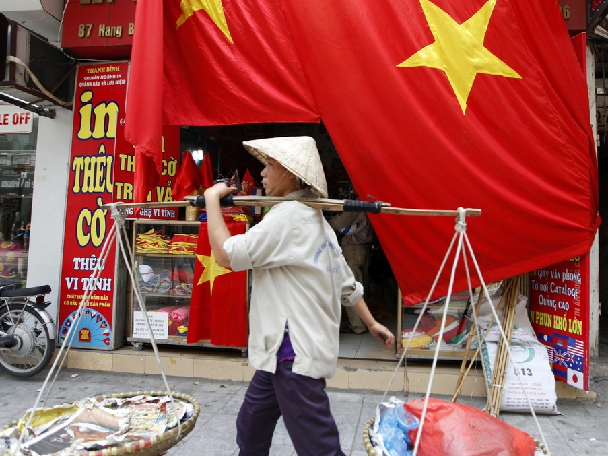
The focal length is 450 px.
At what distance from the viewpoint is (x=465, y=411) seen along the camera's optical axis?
212 centimetres

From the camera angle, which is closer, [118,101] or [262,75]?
[262,75]

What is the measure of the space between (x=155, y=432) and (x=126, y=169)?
318 centimetres

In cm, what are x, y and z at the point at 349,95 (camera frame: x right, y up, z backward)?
(36, 102, -347)

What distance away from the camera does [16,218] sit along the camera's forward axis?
5618 mm

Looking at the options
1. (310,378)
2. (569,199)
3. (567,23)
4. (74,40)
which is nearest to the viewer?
(310,378)

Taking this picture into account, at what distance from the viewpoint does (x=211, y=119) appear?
3806 millimetres

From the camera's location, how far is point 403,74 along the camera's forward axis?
3407mm

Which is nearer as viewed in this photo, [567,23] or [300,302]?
[300,302]

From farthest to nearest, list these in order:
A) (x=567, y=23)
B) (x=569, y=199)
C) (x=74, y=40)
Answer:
1. (x=74, y=40)
2. (x=567, y=23)
3. (x=569, y=199)

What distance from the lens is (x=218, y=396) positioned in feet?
13.5

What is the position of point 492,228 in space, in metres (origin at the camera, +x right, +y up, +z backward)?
(1.45, 0.00, -3.37)

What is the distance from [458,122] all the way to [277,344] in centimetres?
230

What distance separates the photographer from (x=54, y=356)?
4918 mm

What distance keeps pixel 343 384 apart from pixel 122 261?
2.62 metres

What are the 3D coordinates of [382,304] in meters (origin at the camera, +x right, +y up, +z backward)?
(1.13, -1.09, -6.40)

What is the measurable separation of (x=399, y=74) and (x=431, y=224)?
1177mm

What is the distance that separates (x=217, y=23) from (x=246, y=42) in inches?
11.2

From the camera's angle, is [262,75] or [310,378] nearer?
[310,378]

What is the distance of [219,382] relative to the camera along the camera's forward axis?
4468 mm

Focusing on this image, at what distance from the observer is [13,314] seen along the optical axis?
15.6 feet

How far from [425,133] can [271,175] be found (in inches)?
66.6

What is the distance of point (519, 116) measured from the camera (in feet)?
11.0
